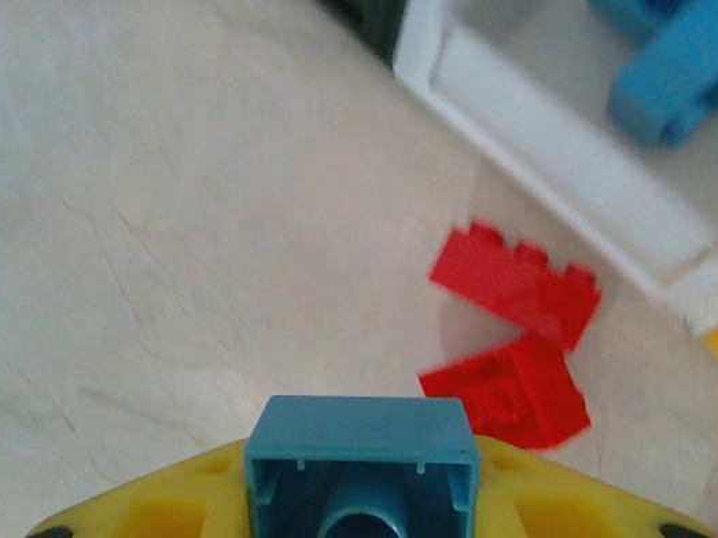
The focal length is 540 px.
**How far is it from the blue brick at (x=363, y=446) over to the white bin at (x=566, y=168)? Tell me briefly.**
Roughly 10.8cm in a straight line.

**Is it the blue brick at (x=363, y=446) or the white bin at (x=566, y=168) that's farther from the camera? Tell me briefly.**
The white bin is the farther one.

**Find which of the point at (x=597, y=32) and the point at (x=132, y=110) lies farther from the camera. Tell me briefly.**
The more distant is the point at (x=132, y=110).

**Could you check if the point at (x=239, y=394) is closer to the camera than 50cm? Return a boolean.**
True

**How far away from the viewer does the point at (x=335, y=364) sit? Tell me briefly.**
The depth is 21.3cm.

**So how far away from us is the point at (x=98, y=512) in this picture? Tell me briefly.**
Looks like 6.7cm.

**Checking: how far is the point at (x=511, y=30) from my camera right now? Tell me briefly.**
Close to 19.3cm.

